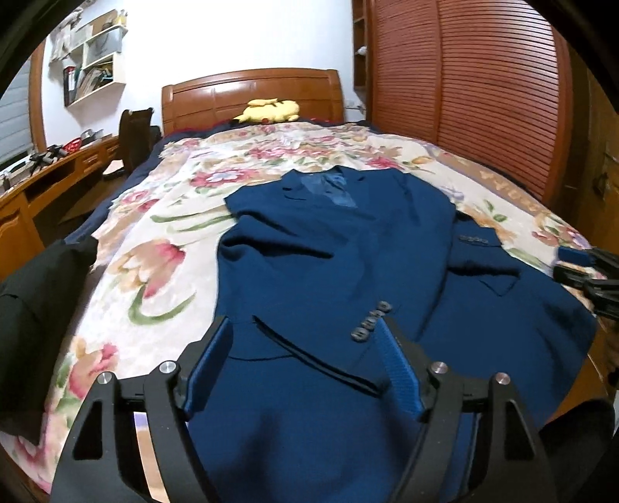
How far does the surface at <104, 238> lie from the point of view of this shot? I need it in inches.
15.8 inches

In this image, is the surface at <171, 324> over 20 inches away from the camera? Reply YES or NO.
NO

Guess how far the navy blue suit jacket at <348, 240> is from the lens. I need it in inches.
13.3 inches

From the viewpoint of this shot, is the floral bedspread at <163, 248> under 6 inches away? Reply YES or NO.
NO

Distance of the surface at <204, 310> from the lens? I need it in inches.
10.1 inches

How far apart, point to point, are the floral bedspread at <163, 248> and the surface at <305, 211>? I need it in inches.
9.8 inches

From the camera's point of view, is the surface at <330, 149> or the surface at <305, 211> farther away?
the surface at <330, 149>

